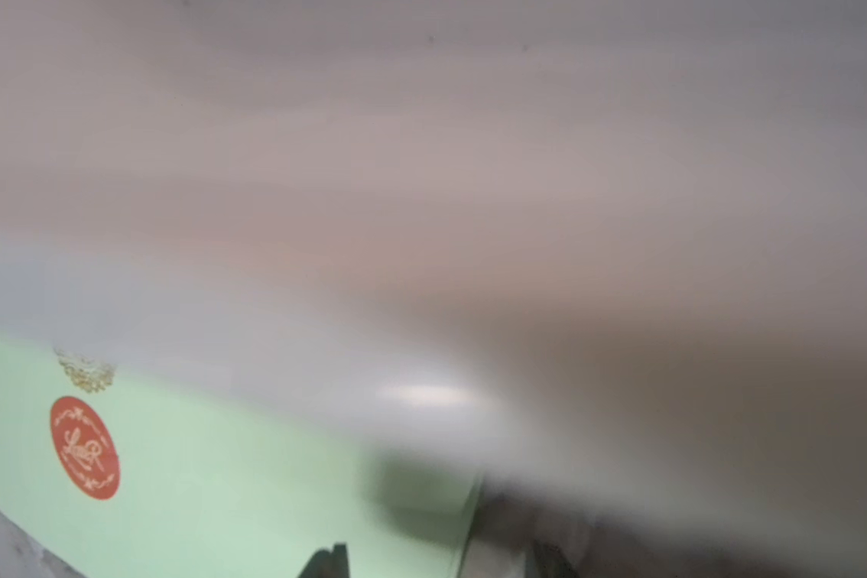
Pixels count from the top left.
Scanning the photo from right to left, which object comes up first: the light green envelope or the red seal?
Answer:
the light green envelope
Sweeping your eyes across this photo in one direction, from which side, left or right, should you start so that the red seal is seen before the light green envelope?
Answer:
left
